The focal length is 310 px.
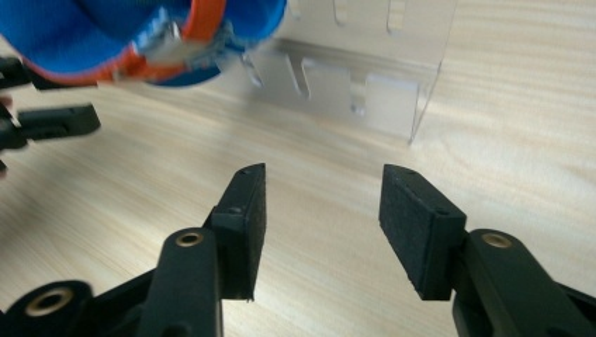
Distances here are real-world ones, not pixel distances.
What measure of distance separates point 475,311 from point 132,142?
295 millimetres

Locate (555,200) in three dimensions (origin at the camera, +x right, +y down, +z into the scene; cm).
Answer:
(14.7, 1.8, 17.2)

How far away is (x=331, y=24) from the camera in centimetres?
25.9

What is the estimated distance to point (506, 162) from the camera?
186 mm

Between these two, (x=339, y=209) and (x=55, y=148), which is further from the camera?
(x=55, y=148)

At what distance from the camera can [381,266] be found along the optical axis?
18.7cm

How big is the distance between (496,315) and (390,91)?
12.7 centimetres

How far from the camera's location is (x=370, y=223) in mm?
197

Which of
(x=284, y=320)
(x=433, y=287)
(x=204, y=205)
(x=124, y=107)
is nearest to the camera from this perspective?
(x=433, y=287)

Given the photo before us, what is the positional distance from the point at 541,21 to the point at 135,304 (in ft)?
0.929

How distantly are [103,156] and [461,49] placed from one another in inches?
12.55

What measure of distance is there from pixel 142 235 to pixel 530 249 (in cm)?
26.5

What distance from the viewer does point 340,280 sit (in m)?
0.191

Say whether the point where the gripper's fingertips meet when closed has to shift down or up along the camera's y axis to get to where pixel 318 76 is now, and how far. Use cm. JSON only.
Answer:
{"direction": "up", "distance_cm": 6.0}

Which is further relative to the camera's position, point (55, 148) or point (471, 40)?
point (55, 148)

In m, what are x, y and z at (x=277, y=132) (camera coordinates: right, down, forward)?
(-0.016, -0.028, 0.242)

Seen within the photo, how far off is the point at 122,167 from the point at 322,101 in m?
0.193

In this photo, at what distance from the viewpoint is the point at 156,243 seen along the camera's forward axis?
23.8cm

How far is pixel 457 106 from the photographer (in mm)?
207

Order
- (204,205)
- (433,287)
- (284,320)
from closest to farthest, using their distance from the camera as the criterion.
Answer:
(433,287)
(284,320)
(204,205)

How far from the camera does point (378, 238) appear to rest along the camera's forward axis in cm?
19.3

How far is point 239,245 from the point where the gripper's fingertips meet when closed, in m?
0.048

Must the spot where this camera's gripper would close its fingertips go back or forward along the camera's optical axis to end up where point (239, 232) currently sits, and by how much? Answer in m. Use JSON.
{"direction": "back", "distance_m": 0.041}

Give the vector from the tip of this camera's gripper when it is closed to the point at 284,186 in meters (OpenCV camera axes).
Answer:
(-0.018, 0.006, 0.111)

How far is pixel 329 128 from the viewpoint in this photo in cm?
22.9

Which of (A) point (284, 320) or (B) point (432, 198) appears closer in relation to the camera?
(B) point (432, 198)

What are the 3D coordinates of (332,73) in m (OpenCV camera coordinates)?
(0.019, -0.053, 0.170)
